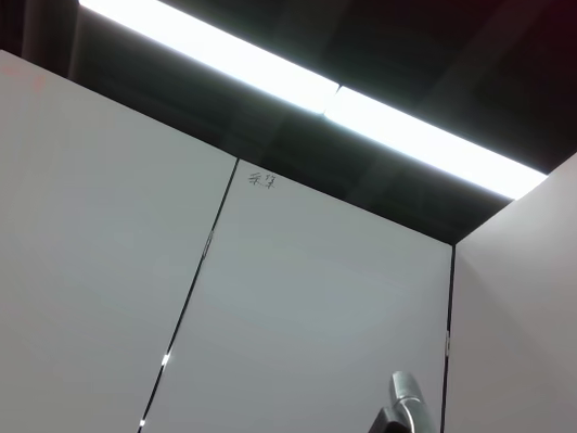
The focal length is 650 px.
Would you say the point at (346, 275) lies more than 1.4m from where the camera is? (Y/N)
N
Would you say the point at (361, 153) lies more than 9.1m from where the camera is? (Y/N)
N
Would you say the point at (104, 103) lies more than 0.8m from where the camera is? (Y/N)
Y
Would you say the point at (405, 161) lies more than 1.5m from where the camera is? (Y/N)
Y
